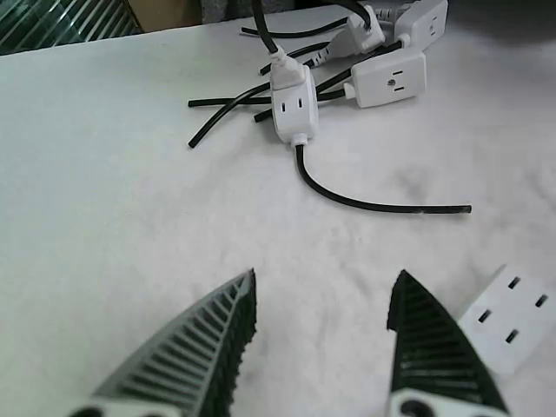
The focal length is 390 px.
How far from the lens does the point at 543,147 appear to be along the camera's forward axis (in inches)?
9.45

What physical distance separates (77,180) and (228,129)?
12.2 centimetres

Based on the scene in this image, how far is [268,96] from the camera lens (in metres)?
0.310

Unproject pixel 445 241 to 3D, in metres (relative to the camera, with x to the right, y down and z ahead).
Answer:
(0.089, 0.017, 0.211)

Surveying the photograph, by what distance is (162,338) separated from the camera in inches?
3.73

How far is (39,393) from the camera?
0.200 metres

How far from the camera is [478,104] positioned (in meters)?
0.274

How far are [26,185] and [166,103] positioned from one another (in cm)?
12.9

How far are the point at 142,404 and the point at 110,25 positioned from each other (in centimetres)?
108.8

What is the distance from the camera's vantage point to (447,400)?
8.0 cm

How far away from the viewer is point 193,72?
0.370 meters

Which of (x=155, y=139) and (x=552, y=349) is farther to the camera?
(x=155, y=139)

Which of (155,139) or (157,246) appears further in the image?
(155,139)

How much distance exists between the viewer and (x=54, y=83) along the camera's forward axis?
0.407 m

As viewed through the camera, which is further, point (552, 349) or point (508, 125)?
point (508, 125)

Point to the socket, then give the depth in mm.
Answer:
[512,317], 173 mm

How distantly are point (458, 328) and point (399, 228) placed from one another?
127mm

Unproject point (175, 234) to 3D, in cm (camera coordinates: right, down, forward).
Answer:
(-6.5, 1.6, 24.9)
